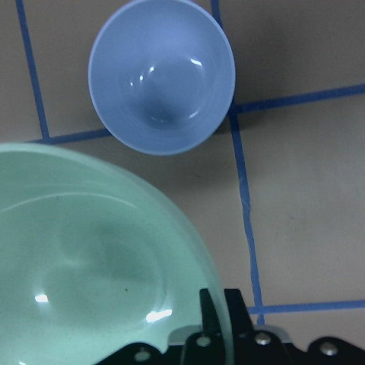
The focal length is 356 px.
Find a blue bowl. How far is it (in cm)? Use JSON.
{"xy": [161, 75], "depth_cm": 38.2}
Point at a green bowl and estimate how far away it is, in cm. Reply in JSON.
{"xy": [63, 258], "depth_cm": 19.4}
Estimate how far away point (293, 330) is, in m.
0.42
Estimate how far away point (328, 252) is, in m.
0.40
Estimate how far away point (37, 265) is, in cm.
19.2
